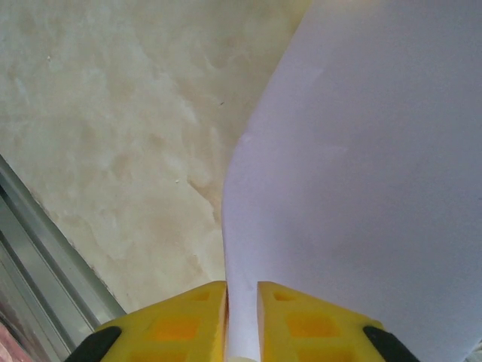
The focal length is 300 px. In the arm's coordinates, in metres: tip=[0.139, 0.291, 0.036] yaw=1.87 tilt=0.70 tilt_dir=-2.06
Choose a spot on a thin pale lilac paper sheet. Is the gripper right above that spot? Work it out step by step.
Thin pale lilac paper sheet: at (352, 207)
Going straight down, the gripper lands at: (279, 274)
Error right in the picture: about 0.028 m
Error up in the picture: about 0.027 m
Picture right, in the arm's axes = (cos(yaw), sin(yaw)) = (cos(1.87), sin(1.87)) = (-0.295, 0.956)
Picture up, in the arm's axes = (-sin(yaw), cos(yaw)) = (-0.956, -0.295)
Move = error right * picture right + error up * picture up = 0.028 * (-0.295, 0.956) + 0.027 * (-0.956, -0.295) = (-0.034, 0.019) m
New position = tip + move = (0.139, 0.291) + (-0.034, 0.019) = (0.105, 0.310) m
Distance to move = sqrt((-0.034)^2 + 0.019^2) = 0.039 m
Lined up (within 0.02 m)? 0.039 >= 0.02, so no
